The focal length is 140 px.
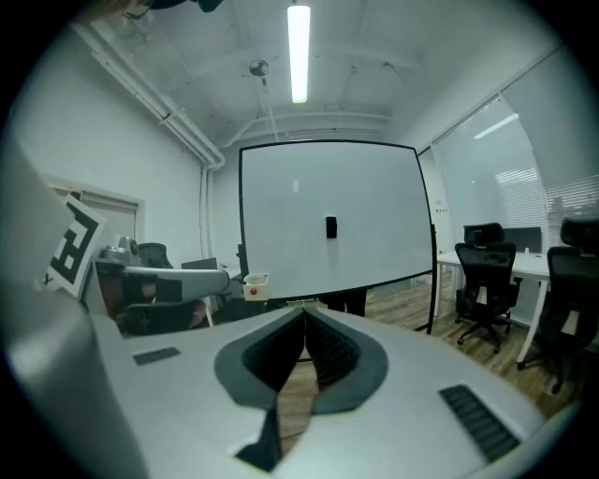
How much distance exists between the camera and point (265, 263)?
27.98 inches

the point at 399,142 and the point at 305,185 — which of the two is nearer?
the point at 305,185

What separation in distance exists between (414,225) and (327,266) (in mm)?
604

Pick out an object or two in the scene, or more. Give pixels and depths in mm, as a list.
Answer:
- eraser [329,227]: 695 mm

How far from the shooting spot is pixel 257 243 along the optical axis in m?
0.71

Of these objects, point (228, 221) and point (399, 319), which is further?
point (228, 221)

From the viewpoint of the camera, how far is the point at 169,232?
152.4 centimetres

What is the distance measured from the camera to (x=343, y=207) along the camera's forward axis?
728mm

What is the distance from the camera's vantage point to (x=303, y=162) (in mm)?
731

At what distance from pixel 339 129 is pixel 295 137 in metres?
0.97

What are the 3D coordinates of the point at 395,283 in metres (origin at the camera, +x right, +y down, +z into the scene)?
(1.925, 0.957, 2.540)

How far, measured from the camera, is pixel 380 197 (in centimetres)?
73.7

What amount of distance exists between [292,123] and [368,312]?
3.60 meters

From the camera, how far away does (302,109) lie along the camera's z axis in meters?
2.17

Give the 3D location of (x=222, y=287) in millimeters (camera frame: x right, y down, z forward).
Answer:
(-76, 48, 120)

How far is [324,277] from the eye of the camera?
713 mm

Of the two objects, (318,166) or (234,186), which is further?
(234,186)

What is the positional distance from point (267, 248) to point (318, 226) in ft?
0.94
